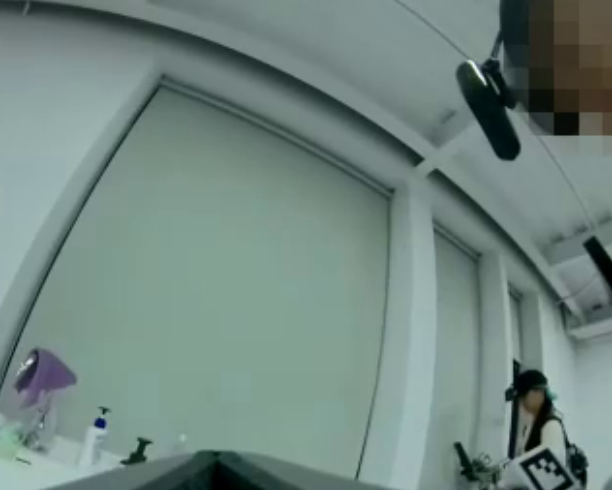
The camera is separated from pixel [159, 173] by 46 in.
The camera is separated from pixel [291, 305] by 49 in.
The camera is separated from pixel [268, 341] by 44 in.
The camera is separated from pixel [361, 214] by 69 in.
The camera is separated from pixel [336, 458] by 42 in.
